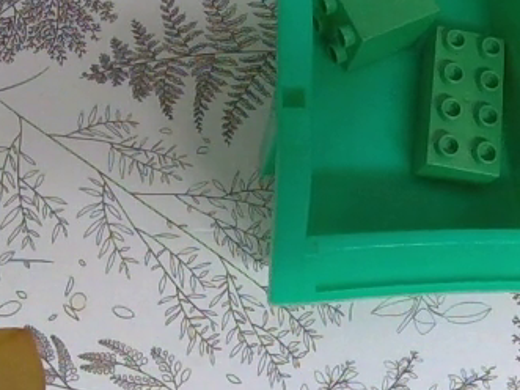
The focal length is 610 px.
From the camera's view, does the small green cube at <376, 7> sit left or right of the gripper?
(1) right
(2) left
(1)
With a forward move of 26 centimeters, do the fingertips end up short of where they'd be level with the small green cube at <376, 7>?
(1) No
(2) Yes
(1)
